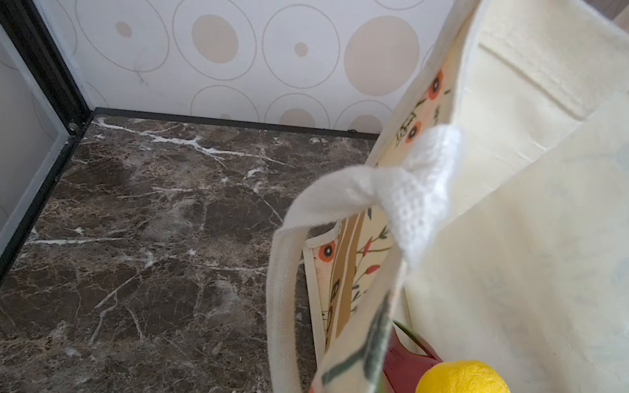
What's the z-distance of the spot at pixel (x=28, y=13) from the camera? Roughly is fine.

17 in

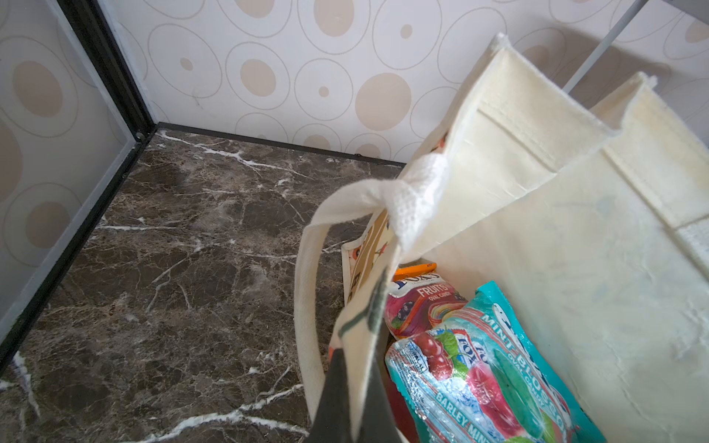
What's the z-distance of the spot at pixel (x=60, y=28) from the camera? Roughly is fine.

13 in

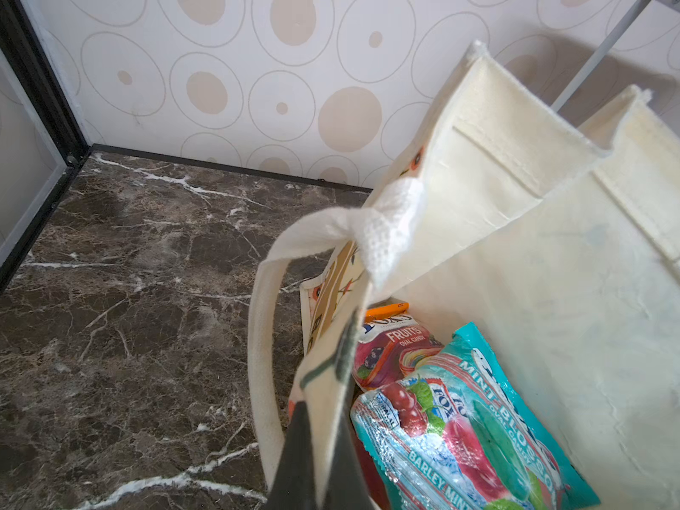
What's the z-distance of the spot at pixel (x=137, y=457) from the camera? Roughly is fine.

10 in

